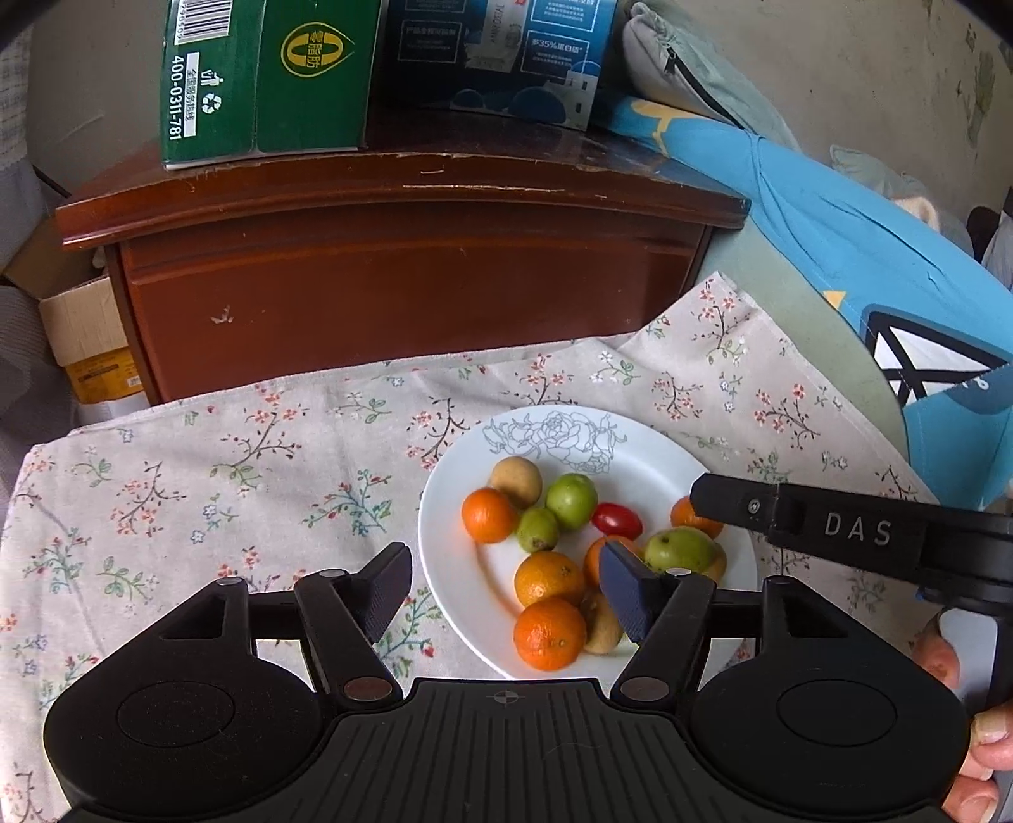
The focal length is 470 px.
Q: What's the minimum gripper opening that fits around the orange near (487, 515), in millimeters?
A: 27 mm
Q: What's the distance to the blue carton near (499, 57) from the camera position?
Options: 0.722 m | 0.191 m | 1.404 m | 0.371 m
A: 0.371 m
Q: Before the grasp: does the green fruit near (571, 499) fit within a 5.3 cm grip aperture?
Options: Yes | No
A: Yes
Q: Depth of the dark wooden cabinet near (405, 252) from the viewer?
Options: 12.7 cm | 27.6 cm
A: 27.6 cm
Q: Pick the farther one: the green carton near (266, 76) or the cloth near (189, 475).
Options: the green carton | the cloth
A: the cloth
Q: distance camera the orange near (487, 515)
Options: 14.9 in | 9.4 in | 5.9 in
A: 9.4 in
